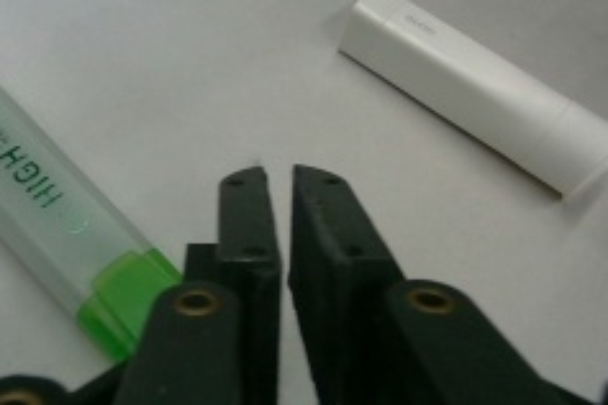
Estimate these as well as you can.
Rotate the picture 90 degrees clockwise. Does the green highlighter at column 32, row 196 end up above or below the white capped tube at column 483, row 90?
Above

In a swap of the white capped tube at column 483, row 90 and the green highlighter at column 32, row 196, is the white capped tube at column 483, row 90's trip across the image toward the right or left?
Left

